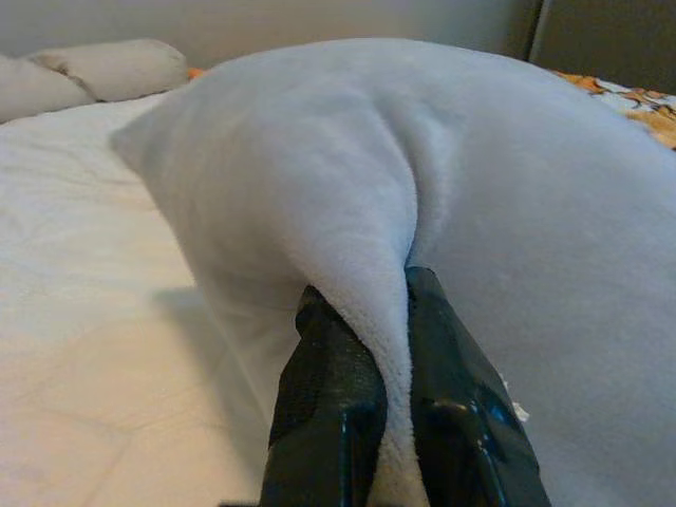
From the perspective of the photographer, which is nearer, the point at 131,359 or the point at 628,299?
the point at 628,299

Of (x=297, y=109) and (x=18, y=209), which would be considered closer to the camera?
(x=297, y=109)

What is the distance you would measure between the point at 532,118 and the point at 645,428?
3.09 inches

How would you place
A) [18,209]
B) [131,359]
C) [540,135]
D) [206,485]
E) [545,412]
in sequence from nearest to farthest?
[545,412] → [540,135] → [206,485] → [131,359] → [18,209]

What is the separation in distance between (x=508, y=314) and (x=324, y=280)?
48 mm

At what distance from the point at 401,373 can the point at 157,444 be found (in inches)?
10.99

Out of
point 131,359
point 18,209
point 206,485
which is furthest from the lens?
point 18,209

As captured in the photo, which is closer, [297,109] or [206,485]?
[297,109]

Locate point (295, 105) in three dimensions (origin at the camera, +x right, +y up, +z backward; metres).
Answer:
(-0.012, 0.041, -0.116)

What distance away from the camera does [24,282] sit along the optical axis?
0.415 meters

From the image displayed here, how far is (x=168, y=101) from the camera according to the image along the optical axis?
0.219 m

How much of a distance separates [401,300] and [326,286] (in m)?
0.012

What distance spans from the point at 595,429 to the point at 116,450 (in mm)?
293

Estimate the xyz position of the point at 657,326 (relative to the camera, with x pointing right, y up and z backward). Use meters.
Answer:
(0.064, -0.014, -0.087)

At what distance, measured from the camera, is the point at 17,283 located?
0.413 meters

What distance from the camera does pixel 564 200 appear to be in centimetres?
10.5

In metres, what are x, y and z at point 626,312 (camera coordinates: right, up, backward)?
(0.060, -0.012, -0.090)

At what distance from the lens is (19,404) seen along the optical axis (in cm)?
30.7

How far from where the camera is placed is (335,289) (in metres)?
0.070

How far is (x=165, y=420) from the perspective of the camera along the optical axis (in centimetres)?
30.0

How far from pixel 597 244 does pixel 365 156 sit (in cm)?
5.7

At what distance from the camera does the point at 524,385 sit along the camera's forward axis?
0.292ft

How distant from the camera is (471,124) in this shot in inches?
4.57
